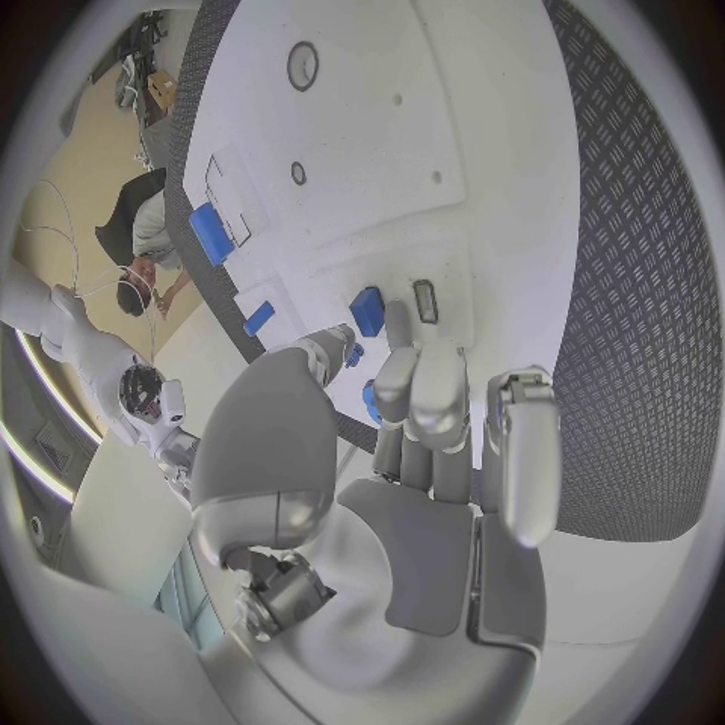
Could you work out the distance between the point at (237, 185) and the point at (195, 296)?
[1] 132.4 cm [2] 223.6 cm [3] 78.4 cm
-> 1
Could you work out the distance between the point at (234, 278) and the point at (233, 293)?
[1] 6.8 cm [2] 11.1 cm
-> 1
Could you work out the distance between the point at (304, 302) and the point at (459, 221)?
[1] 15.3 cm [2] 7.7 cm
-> 1
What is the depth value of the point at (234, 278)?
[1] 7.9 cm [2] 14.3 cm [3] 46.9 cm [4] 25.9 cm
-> 4
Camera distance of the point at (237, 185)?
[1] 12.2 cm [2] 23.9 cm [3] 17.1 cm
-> 1
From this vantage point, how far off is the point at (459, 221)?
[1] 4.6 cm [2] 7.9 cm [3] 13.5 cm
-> 2
